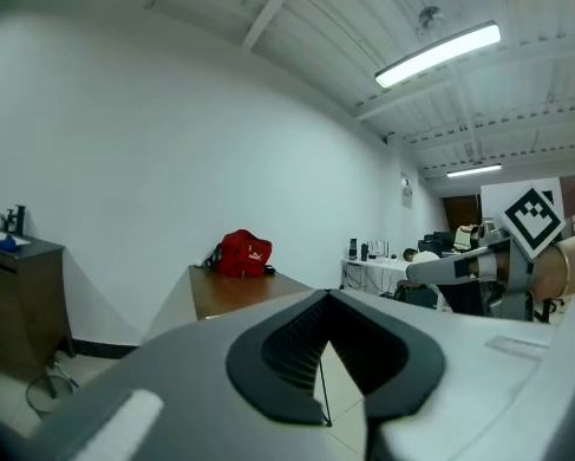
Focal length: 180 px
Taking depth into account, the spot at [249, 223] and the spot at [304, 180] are 0.67 m apart.
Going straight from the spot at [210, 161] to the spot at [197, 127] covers 0.27 m.
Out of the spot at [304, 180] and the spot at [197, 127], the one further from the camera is the spot at [304, 180].
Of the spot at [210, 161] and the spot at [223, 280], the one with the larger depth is the spot at [210, 161].
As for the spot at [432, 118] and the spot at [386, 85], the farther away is the spot at [432, 118].
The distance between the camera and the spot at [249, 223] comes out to 1.40 m.
